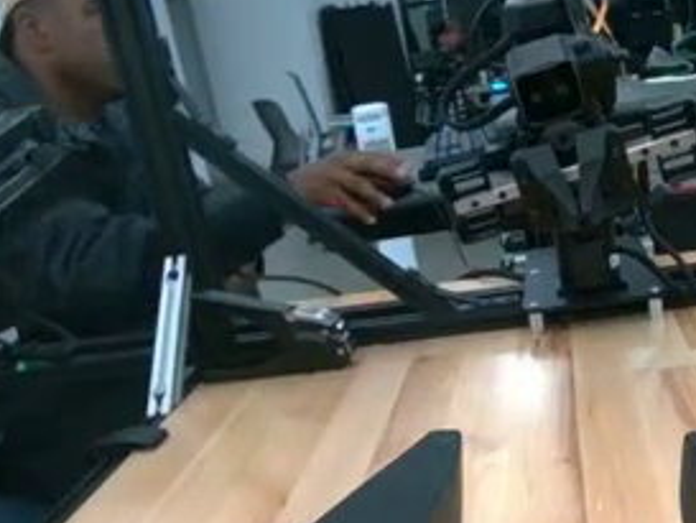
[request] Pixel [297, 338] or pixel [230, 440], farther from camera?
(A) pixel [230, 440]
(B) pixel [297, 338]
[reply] B
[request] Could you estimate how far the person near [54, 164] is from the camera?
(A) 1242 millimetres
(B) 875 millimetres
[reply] B
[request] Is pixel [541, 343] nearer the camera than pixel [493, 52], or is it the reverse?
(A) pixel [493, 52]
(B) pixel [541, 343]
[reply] A
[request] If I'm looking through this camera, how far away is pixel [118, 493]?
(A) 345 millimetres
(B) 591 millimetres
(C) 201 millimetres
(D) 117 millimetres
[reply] B
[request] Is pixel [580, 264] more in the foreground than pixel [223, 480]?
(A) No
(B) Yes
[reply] A
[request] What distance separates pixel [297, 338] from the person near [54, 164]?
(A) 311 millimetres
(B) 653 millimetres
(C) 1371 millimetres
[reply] A
